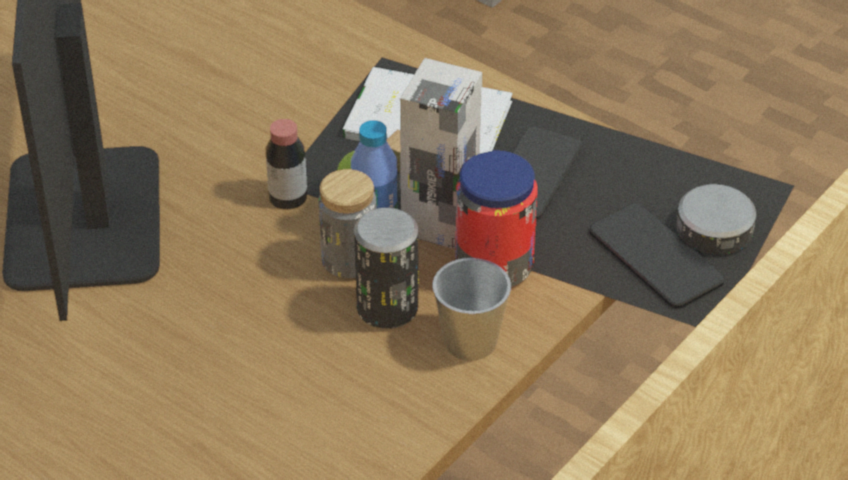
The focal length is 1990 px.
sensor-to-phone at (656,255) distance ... 2.2 m
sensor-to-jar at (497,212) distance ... 2.1 m
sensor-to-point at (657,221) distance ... 2.2 m
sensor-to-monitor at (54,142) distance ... 2.0 m
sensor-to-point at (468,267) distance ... 2.1 m
